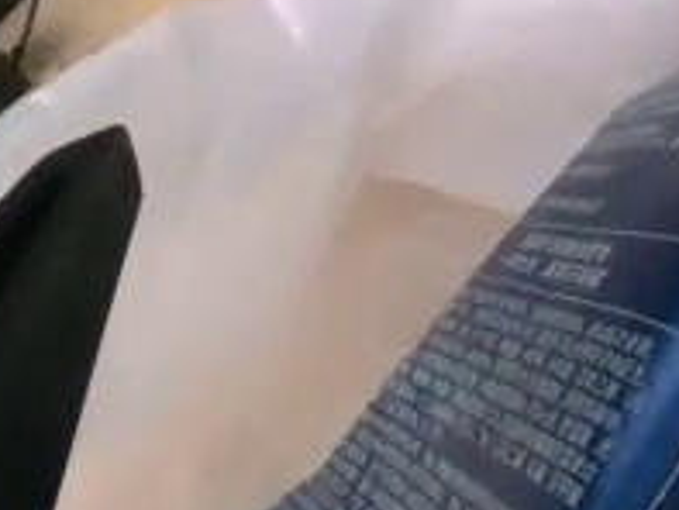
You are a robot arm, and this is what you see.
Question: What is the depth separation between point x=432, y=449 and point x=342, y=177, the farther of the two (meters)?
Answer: By about 0.123 metres.

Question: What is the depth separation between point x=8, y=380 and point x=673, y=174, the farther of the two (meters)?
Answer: By about 0.020 metres.

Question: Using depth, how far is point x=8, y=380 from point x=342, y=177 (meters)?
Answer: Roughly 0.151 metres in a straight line.

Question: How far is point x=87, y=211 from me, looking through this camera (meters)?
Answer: The depth is 0.115 metres.

